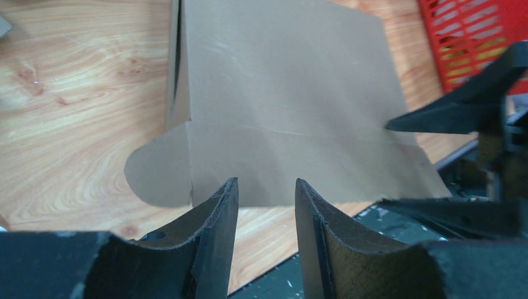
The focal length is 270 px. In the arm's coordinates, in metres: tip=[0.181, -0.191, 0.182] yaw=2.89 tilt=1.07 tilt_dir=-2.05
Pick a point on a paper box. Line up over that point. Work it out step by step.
Paper box: pixel (280, 93)
Going straight down, the gripper lands at: (245, 183)
Error right in the image ≈ 0.038 m
Error up in the image ≈ 0.078 m
Image right, in the arm's axes = (cos(yaw), sin(yaw)) = (cos(2.89), sin(2.89)) = (-0.969, 0.249)
Image up, in the arm's axes = (-sin(yaw), cos(yaw)) = (-0.249, -0.969)
Move = error right · image right + error up · image up = 0.038 · (-0.969, 0.249) + 0.078 · (-0.249, -0.969) = (-0.056, -0.066) m
New position = tip + move = (0.181, -0.191) + (-0.056, -0.066) = (0.125, -0.257) m
Length of the move = √((-0.056)² + (-0.066)²) = 0.087 m
Lined up already (within 0.02 m)? 0.087 ≥ 0.02, so no
